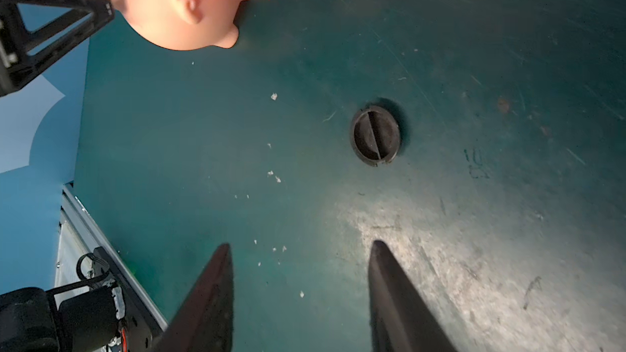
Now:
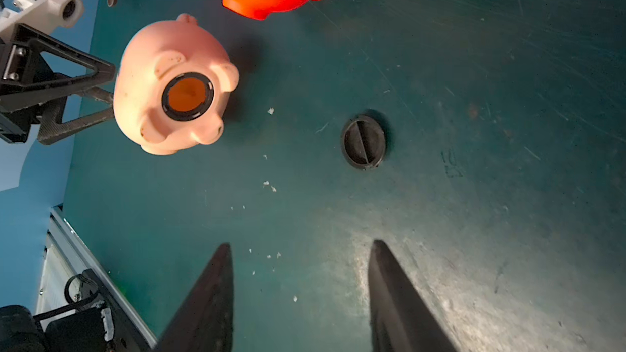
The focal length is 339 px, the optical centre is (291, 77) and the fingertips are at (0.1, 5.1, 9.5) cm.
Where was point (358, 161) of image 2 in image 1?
[369, 155]
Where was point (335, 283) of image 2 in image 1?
[343, 282]
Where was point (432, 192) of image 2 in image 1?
[452, 194]
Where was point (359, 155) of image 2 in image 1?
[370, 149]
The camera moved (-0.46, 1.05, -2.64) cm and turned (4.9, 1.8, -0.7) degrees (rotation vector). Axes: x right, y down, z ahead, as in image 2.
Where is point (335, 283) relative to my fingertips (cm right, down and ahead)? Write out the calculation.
In image 1: (343, 282)
Lens distortion: small
Without the rotation = (343, 282) rotated by (-4.9, -1.8, 0.7) degrees = (332, 323)
Shift in y = 323 - 283 = 40 px
Pixels from centre = 323 - 77 = 246 px
Depth = (focal length × move down - pixels from centre × move ahead) / shift = (339 × 1.05 - 246 × (-2.64)) / 40 = (355.95 - (-649.44)) / 40 = 1005.39 / 40 = 25.1 cm
Right of the camera ≈ 3.2 cm
Down from the camera ≈ 14.3 cm
Offset = (right, down, depth) - fingertips = (3.2, 14.3, 25.1) - (0.1, 5.1, 9.5) = (3.1, 9.2, 15.6) cm
If I closed now, would that point be between the fingertips? no
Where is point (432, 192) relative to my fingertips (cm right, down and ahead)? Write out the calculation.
In image 1: (452, 194)
Lens distortion: small
Without the rotation = (452, 194) rotated by (-4.9, -1.8, 0.7) degrees = (443, 227)
Shift in y = 227 - 192 = 35 px
Pixels from centre = 227 - 77 = 150 px
Depth = (focal length × move down - pixels from centre × move ahead) / shift = (339 × 1.05 - 150 × (-2.64)) / 35 = (355.95 - (-396)) / 35 = 751.95 / 35 = 21.5 cm
Right of the camera ≈ 8.9 cm
Down from the camera ≈ 6.8 cm
Offset = (right, down, depth) - fingertips = (8.9, 6.8, 21.5) - (0.1, 5.1, 9.5) = (8.8, 1.7, 12.0) cm
If I closed now, would that point be between the fingertips? no
